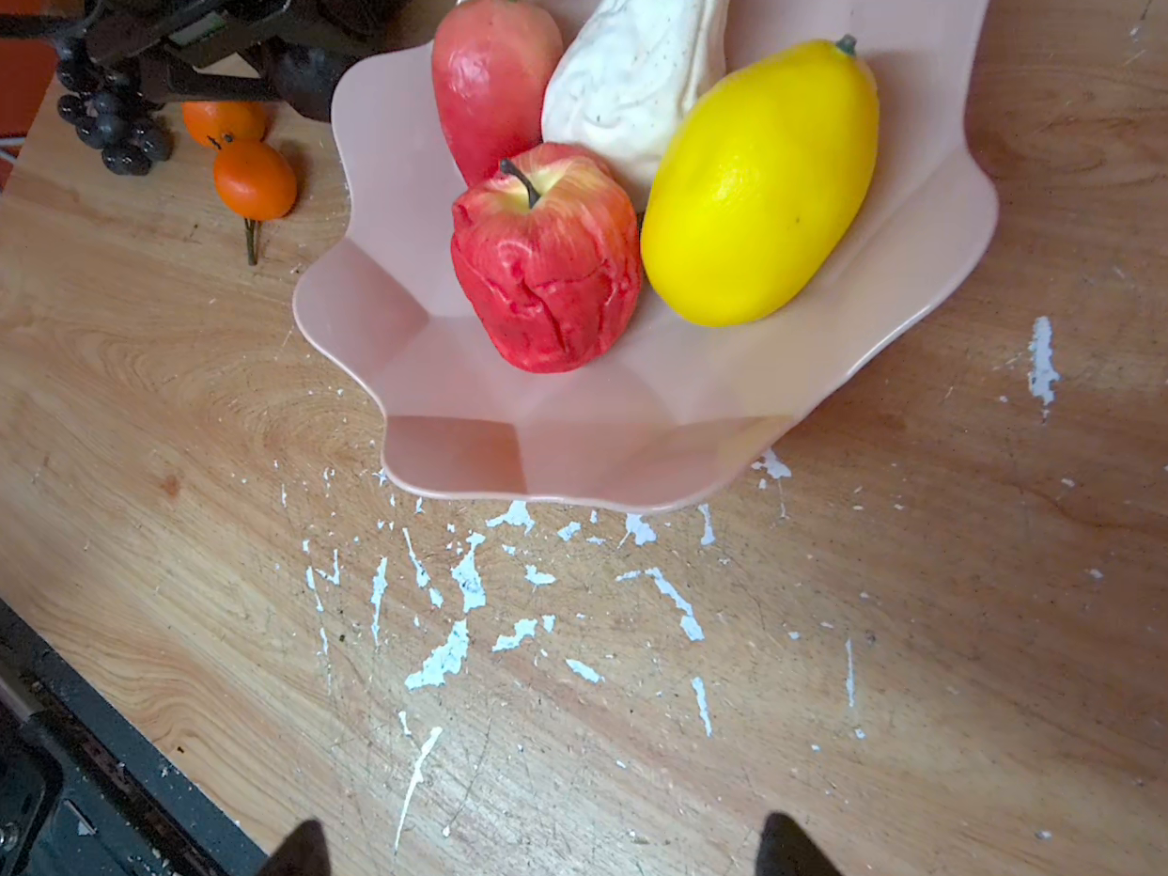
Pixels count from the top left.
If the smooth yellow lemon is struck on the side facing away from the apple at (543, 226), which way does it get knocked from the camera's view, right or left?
Left
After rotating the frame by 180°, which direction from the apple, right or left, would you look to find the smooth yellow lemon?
Left
